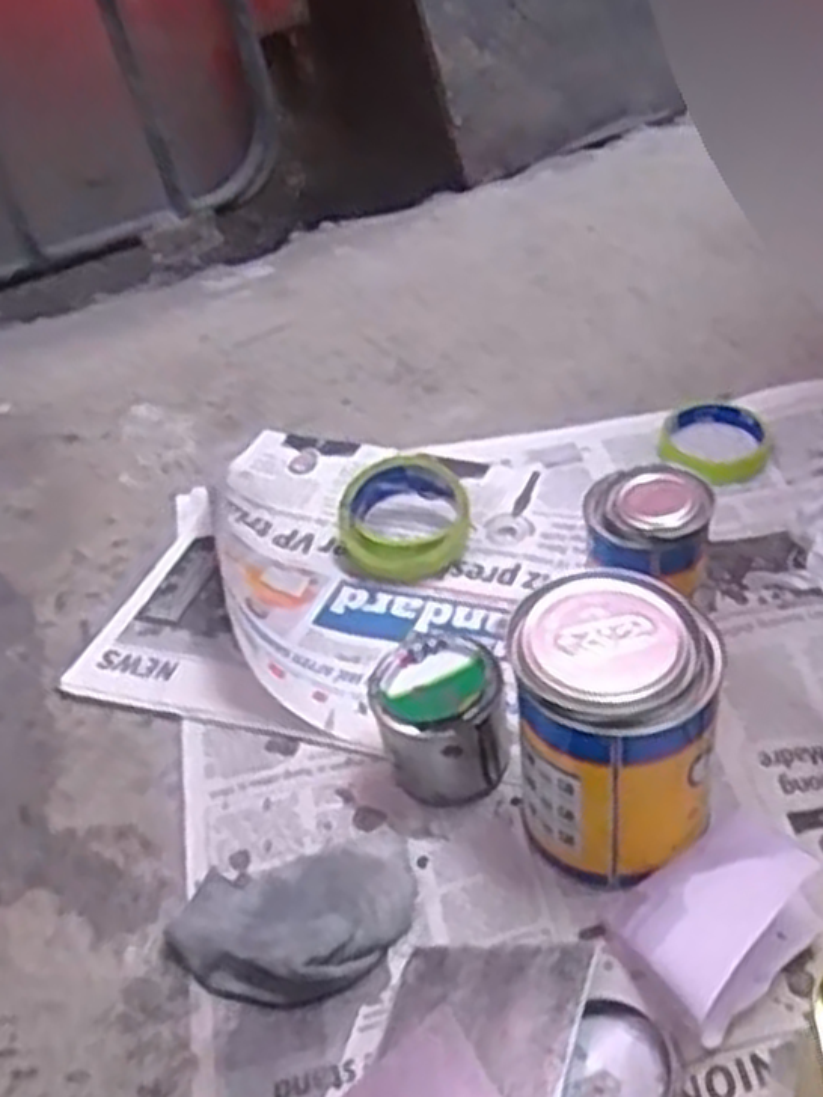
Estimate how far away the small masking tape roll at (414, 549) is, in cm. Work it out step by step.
Endpoints: (336, 520), (471, 520)
Actual size ≈ 9.5 cm
Size in the image = 471 - 336 = 135 px
Focal length ≈ 1190 px
Depth = focal length × actual size / size in the image = 1190 × 9.5 / 135 = 83.7 cm
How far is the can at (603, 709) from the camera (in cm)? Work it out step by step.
Endpoints: (616, 568), (616, 886)
Actual size ≈ 16.9 cm
Size in the image = 886 - 568 = 318 px
Depth = focal length × actual size / size in the image = 1190 × 16.9 / 318 = 63.2 cm
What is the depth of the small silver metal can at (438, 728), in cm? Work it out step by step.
Endpoints: (438, 630), (438, 806)
Actual size ≈ 10.1 cm
Size in the image = 806 - 630 = 176 px
Depth = focal length × actual size / size in the image = 1190 × 10.1 / 176 = 68.3 cm
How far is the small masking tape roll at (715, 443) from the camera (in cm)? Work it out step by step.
Endpoints: (657, 443), (772, 443)
Actual size ≈ 9.1 cm
Size in the image = 772 - 657 = 115 px
Depth = focal length × actual size / size in the image = 1190 × 9.1 / 115 = 94.2 cm
